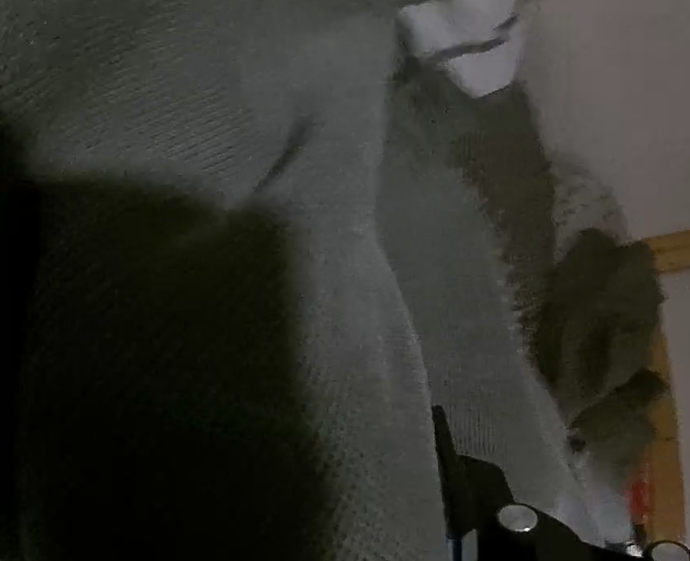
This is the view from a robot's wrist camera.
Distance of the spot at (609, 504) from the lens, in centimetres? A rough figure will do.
Estimated at 58 cm.
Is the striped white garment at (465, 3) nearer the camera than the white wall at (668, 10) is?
Yes
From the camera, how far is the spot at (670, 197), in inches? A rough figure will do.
I'd say 46 in.
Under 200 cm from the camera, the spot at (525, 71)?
Yes
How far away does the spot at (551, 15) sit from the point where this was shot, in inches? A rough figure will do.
Roughly 37 in from the viewpoint.
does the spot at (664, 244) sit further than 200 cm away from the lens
No
